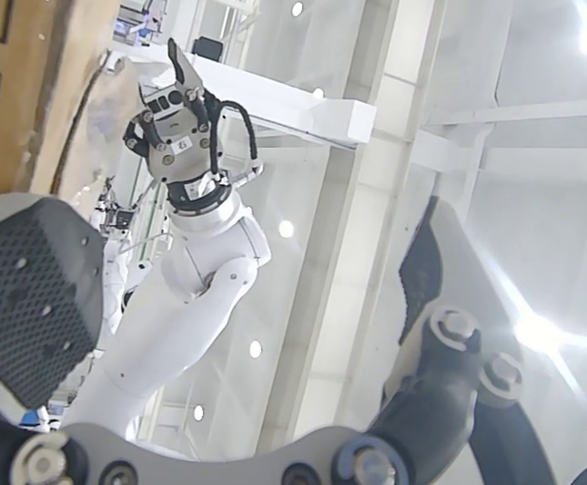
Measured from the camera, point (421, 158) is 208 in away.
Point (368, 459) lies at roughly 3 in from the camera.
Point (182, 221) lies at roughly 17 in from the camera.
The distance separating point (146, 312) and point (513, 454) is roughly 17 in.
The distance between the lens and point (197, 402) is 259 in.
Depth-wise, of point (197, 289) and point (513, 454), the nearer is point (513, 454).
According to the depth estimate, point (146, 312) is 18 in from the camera.
